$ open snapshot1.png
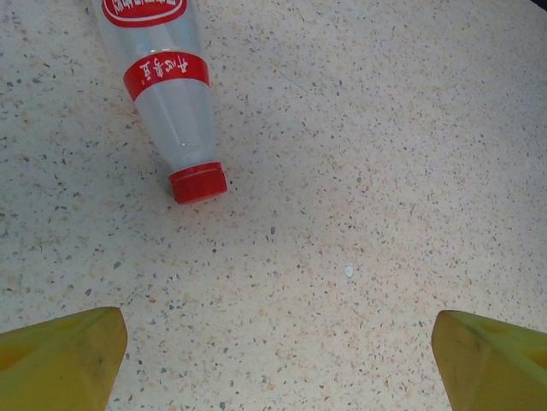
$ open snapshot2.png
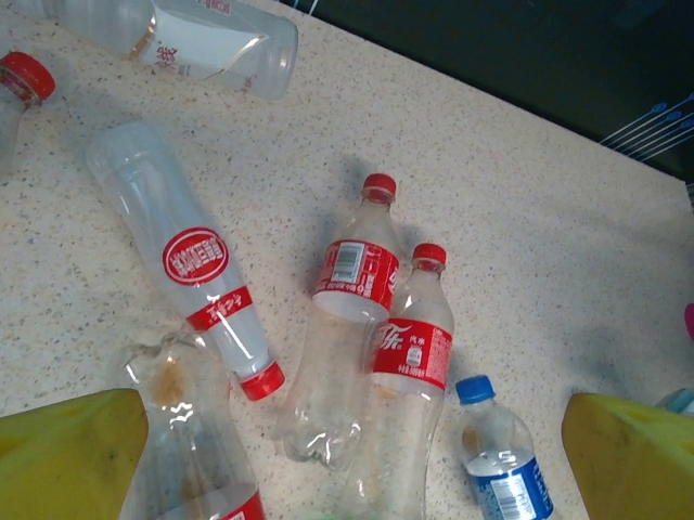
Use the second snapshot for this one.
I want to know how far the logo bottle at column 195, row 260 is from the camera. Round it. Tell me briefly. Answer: Somewhere near 27 cm.
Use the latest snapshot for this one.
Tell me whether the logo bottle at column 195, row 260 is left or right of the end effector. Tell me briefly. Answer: Left, as far as I can tell.
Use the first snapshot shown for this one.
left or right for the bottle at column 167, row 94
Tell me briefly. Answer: My answer: left.
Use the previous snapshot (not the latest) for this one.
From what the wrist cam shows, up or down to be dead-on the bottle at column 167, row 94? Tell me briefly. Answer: Up, in the camera frame.
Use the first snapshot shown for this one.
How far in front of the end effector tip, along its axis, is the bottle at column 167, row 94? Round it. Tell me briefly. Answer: Estimated 11 cm.
